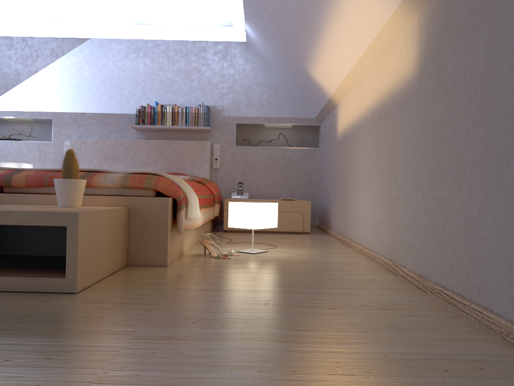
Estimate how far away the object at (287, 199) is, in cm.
456.8
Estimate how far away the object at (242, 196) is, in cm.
512.1
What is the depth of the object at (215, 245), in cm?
280.9
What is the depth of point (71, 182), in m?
2.020
